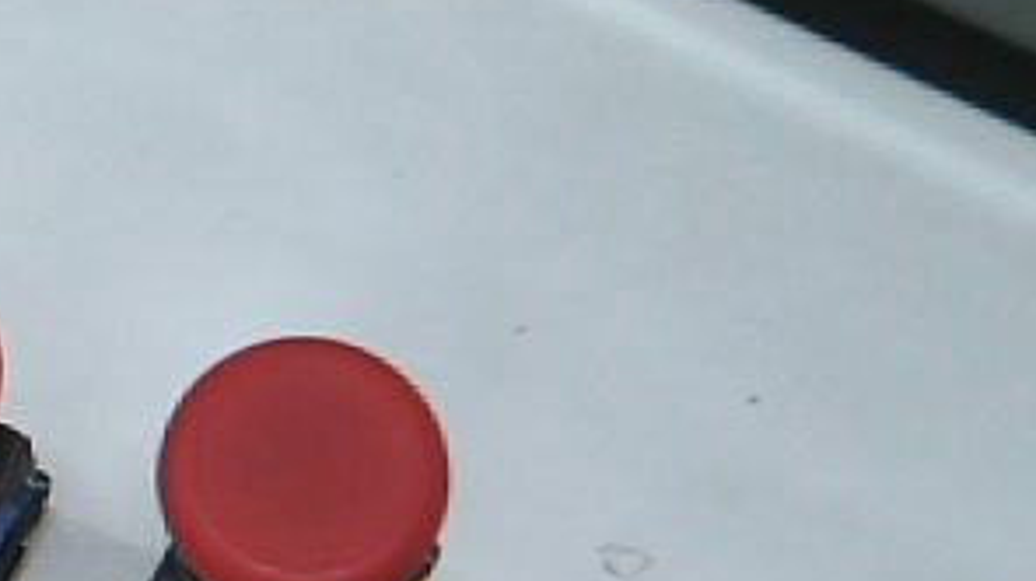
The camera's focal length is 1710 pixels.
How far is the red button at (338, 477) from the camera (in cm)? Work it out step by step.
Real size ≈ 3.7 cm
Edges: (162, 477), (446, 477)
Size in the image = 446 - 162 = 284 px
Distance from the camera = focal length * real size / size in the image = 1710 * 3.7 / 284 = 22.3 cm
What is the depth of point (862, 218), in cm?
32.8
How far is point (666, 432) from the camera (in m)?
0.310
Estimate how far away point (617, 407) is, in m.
0.310
